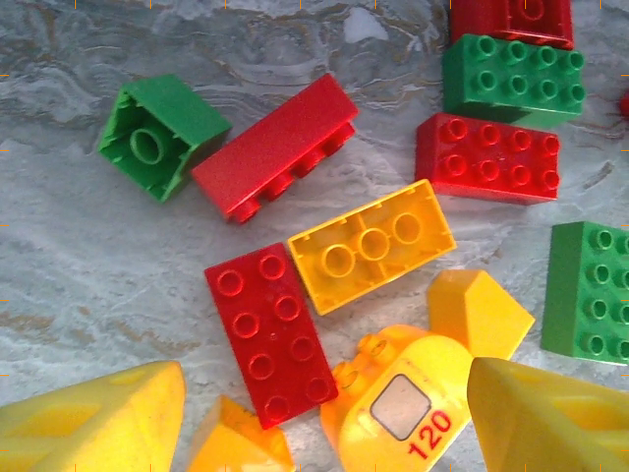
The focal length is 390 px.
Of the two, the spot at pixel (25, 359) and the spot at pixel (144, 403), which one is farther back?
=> spot at pixel (25, 359)
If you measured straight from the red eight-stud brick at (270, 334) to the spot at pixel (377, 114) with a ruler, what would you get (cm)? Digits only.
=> 11.1
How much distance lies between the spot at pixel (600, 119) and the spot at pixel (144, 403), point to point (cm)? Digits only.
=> 25.2
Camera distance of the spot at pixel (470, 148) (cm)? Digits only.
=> 16.9
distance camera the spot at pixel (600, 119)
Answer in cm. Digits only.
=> 21.0
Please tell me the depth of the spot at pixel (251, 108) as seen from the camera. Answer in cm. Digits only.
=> 16.9
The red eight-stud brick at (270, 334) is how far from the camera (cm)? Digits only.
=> 14.3
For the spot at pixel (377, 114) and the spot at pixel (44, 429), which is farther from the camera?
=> spot at pixel (377, 114)
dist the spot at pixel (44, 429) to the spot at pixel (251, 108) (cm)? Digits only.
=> 13.7
